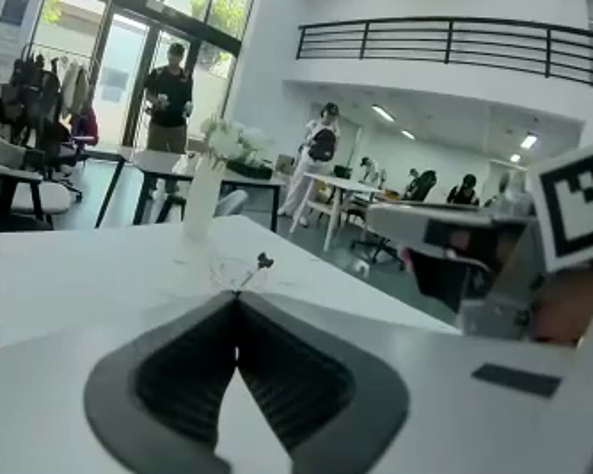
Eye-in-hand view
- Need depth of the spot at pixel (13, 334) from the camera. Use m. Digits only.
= 0.22
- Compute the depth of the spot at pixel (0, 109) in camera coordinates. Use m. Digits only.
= 1.59
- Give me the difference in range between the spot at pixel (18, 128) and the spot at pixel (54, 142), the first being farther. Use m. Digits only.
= 0.43
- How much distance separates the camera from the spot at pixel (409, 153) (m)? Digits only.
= 6.73
